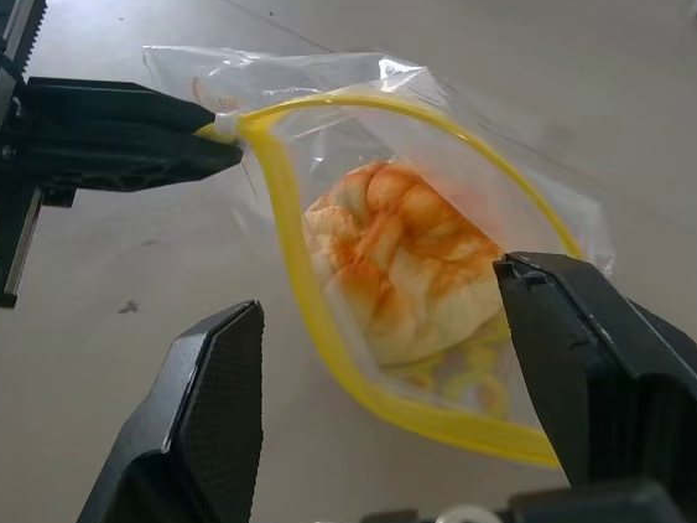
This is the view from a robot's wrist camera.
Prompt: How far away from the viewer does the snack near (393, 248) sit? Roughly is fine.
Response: 7 inches, roughly.

